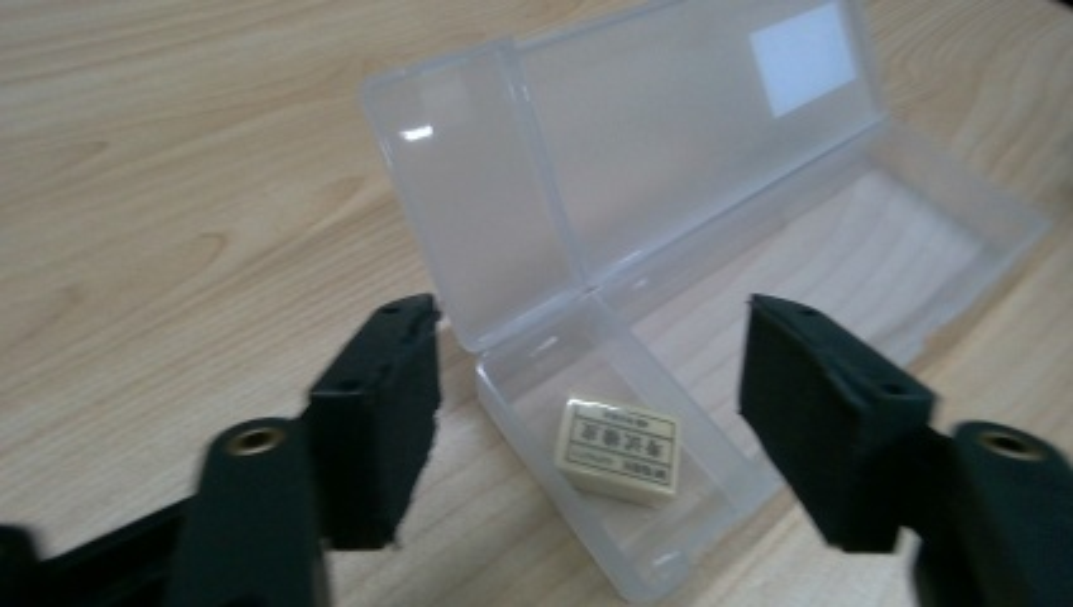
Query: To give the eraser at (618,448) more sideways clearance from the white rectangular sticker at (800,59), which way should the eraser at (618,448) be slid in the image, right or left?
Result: Left.
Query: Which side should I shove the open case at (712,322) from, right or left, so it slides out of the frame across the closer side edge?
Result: Left.
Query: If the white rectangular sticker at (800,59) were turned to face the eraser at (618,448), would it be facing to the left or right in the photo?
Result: Left.
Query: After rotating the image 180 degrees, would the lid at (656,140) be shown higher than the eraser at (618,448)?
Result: No.
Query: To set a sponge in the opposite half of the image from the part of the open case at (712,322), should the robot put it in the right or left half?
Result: Left.
